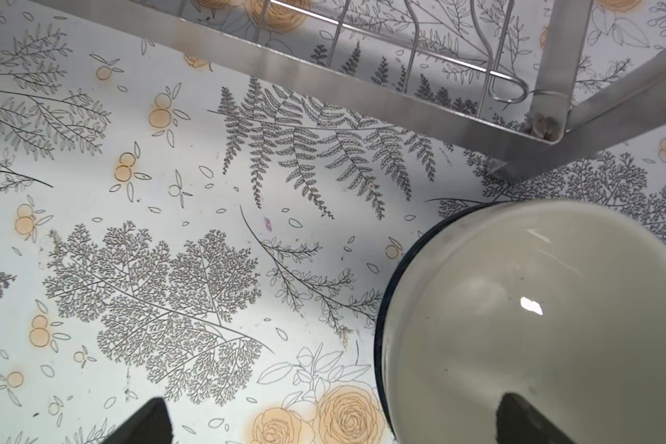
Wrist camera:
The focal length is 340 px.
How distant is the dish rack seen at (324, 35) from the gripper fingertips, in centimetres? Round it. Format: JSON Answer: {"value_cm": 19}
